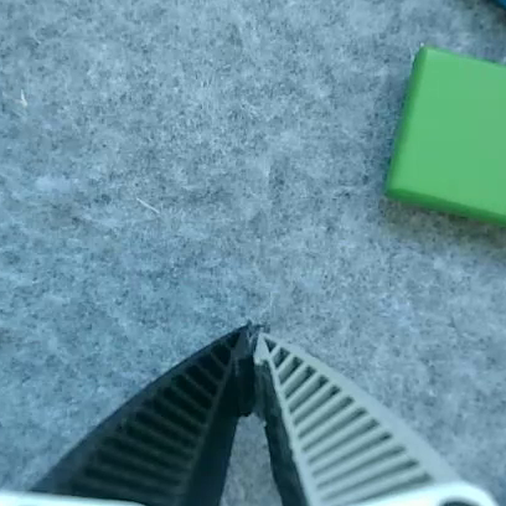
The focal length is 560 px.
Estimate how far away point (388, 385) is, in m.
0.131
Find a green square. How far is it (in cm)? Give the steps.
Location: (476, 138)
Edges: (460, 214), (496, 63)
Size in the image = sqrt((496 - 460)^2 + (214 - 63)^2) = 155 px
Real size ≈ 3.5 cm
Distance from the camera = focal length * real size / size in the image = 560 * 3.5 / 155 = 12.6 cm
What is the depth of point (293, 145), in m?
0.136
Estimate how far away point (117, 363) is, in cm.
13.2
